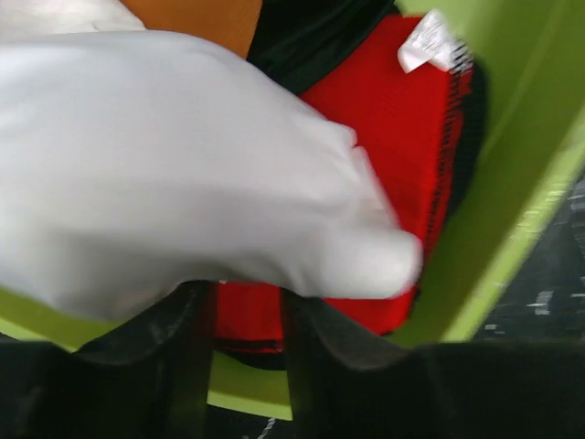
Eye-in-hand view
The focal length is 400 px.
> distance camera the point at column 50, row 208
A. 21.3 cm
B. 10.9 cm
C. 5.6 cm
B
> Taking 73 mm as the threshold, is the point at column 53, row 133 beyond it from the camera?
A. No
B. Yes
B
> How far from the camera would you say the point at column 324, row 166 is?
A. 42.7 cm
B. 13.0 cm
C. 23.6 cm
B
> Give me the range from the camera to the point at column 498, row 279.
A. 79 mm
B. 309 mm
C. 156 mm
C
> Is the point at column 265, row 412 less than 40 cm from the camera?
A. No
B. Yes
B
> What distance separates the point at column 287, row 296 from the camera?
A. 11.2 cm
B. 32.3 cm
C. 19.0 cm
A
